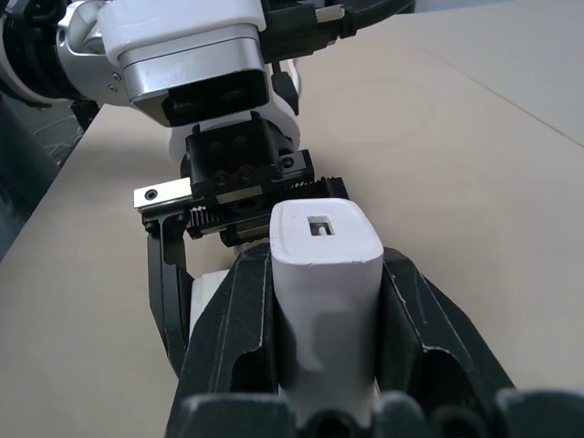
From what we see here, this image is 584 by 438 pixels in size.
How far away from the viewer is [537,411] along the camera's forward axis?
4.8cm

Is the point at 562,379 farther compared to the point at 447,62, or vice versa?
the point at 447,62

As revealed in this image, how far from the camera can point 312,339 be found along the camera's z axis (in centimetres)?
7.0

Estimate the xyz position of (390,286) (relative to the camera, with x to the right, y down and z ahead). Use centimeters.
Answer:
(2.0, 1.3, 7.1)

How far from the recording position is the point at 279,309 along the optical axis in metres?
0.070

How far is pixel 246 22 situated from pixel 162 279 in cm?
9.3

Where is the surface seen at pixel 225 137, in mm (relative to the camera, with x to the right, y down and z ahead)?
(-24, -31, 139)

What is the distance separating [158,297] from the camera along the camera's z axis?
0.133 m

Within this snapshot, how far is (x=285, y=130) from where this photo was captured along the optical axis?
6.51 inches

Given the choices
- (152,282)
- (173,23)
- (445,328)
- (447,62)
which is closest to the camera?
(445,328)

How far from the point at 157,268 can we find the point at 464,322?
111 millimetres

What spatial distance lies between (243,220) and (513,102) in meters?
0.306

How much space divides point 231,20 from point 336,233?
63 mm

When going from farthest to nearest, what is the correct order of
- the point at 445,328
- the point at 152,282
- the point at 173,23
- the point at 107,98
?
the point at 107,98 → the point at 152,282 → the point at 173,23 → the point at 445,328

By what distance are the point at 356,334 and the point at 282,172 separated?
3.39 inches

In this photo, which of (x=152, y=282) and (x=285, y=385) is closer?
(x=285, y=385)

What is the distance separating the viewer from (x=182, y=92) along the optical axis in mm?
99

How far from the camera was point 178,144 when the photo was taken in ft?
0.510

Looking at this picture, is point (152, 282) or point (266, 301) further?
point (152, 282)

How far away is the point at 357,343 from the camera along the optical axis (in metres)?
0.071

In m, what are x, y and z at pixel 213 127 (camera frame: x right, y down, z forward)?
(-0.029, -0.036, 0.141)

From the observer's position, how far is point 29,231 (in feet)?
0.849

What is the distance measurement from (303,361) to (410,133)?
27.3 centimetres
